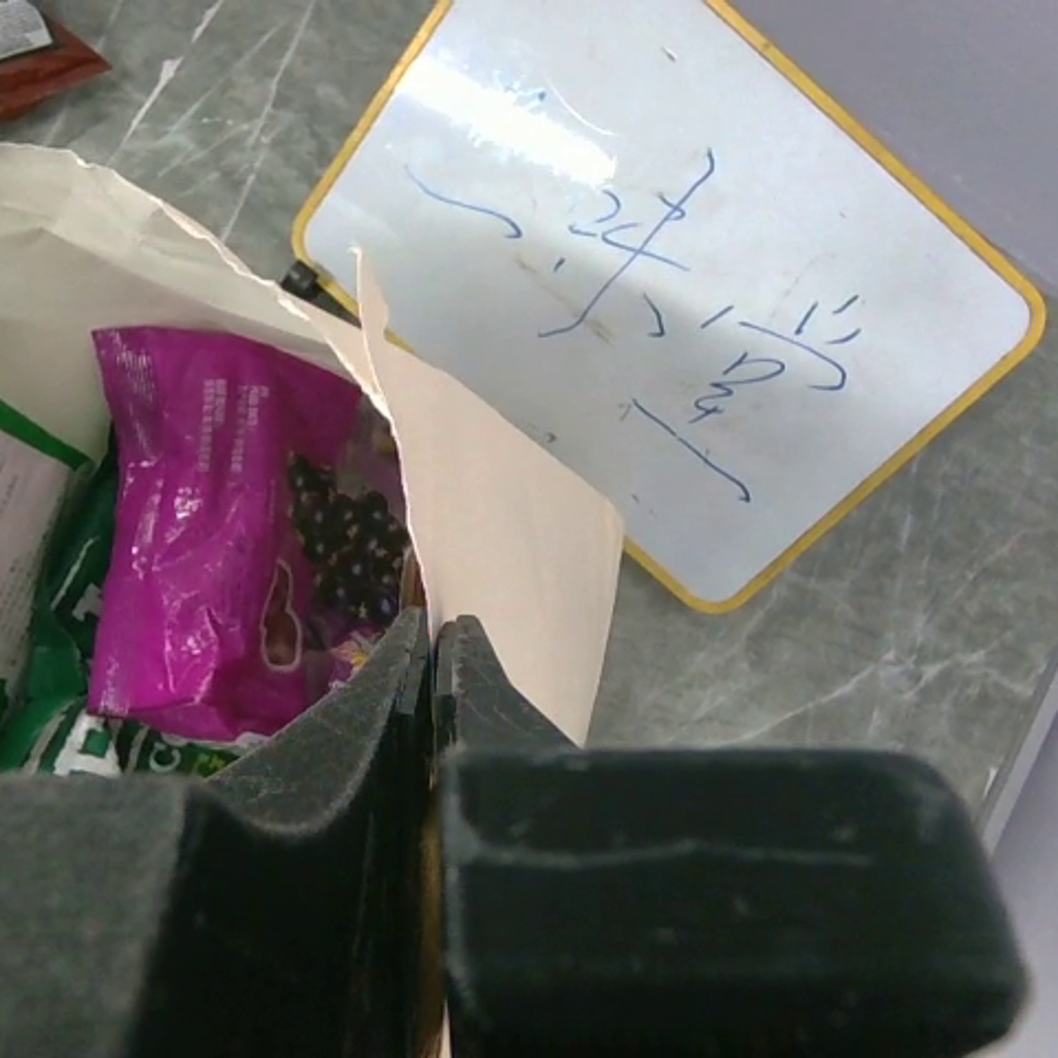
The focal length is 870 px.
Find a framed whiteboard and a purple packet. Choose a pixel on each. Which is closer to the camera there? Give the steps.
Framed whiteboard: pixel (622, 221), depth ≈ 40.0 cm
Purple packet: pixel (206, 596), depth ≈ 27.5 cm
Compare the depths: 27.5 < 40.0
Closer: purple packet
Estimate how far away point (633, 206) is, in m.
0.396
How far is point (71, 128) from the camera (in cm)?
47.0
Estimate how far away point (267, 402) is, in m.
0.286
